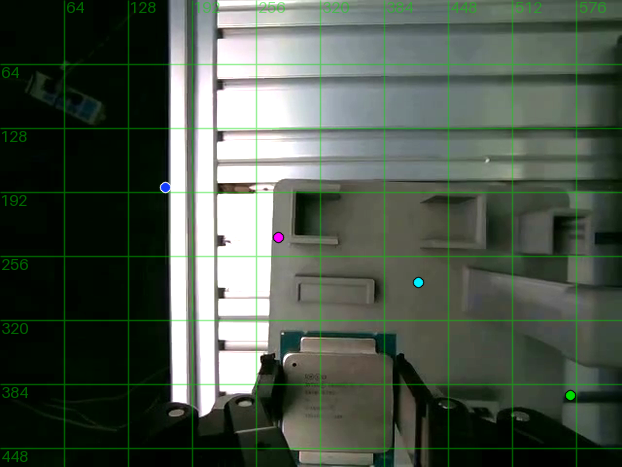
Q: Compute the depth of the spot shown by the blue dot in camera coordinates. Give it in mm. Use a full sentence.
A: Seen from the camera, the spot shown by the blue dot lies at a depth of 1110 millimeters.
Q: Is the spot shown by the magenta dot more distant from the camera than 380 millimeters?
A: no
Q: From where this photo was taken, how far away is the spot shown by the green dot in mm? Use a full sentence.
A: The spot shown by the green dot has a depth from the camera of 284 millimeters.
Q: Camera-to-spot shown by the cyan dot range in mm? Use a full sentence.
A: In this image, the depth of the spot shown by the cyan dot is roughly 281 millimeters.
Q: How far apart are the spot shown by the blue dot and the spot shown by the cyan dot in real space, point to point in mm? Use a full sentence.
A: A string stretched from the spot shown by the blue dot to the spot shown by the cyan dot would measure 983 millimeters.
